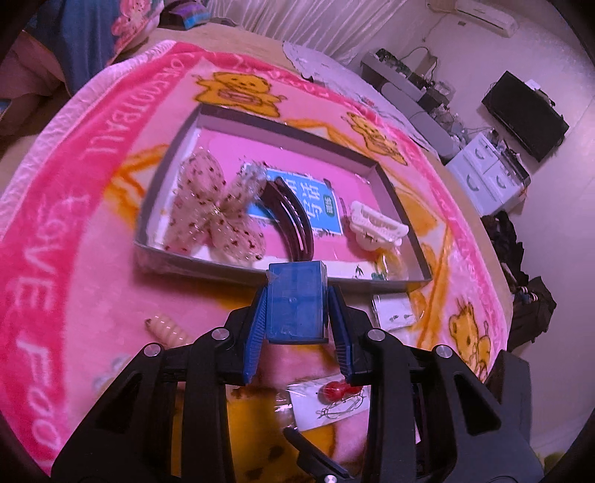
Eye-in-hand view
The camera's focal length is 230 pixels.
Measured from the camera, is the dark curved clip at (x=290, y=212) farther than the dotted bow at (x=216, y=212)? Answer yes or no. Yes.
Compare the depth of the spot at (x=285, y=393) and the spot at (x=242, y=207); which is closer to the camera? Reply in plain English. When the spot at (x=285, y=393) and the spot at (x=242, y=207) are compared by distance to the camera, the closer is the spot at (x=285, y=393).
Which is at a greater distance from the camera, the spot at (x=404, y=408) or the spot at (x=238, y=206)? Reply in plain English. Looking at the spot at (x=404, y=408) and the spot at (x=238, y=206), the one further back is the spot at (x=238, y=206).
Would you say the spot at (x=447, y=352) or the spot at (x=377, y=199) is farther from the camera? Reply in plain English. Depth comparison of the spot at (x=447, y=352) and the spot at (x=377, y=199): the farther is the spot at (x=377, y=199).
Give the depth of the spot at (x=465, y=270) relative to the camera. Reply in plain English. The depth at the spot at (x=465, y=270) is 16.0 inches.
